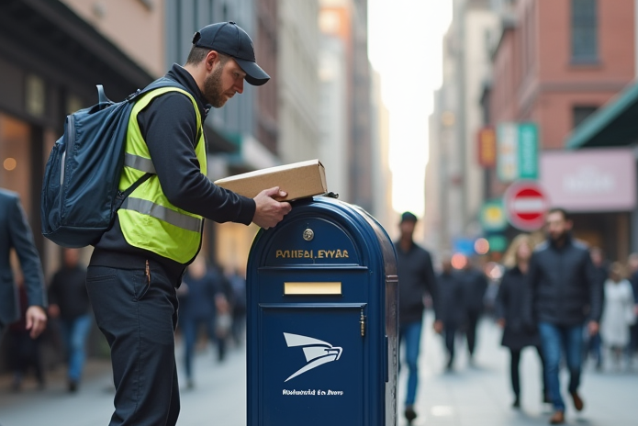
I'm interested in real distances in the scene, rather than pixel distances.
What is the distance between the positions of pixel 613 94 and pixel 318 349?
36.4 meters

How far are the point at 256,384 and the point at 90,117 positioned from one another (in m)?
1.29

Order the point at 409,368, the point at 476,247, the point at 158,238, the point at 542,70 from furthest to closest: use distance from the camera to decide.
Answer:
the point at 476,247
the point at 542,70
the point at 409,368
the point at 158,238

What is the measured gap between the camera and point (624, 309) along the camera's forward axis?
19.6m

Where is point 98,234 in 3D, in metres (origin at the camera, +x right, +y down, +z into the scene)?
(-0.87, 0.09, 4.88)

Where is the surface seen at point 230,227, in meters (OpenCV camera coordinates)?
(-2.82, 0.46, 39.48)

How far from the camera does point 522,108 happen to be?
1838 inches

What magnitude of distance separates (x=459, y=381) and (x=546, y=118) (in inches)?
981

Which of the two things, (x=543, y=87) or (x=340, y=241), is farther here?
(x=543, y=87)

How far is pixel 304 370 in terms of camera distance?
16.7 feet

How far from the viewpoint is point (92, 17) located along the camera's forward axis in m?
20.9

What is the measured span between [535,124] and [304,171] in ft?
119

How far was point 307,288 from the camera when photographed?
5111 millimetres

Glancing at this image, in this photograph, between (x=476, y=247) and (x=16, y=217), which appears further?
(x=476, y=247)

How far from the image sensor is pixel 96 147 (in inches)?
194

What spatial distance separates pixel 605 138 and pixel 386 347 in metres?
22.5

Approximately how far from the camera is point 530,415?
39.9 ft

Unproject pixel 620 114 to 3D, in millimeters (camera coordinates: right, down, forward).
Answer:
(5485, -1796, 22620)

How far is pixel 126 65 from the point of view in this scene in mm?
20041

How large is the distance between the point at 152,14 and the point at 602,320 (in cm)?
1164

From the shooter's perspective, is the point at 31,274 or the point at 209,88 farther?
the point at 31,274

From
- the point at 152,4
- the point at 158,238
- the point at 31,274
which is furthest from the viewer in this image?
the point at 152,4

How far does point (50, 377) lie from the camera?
16863 millimetres
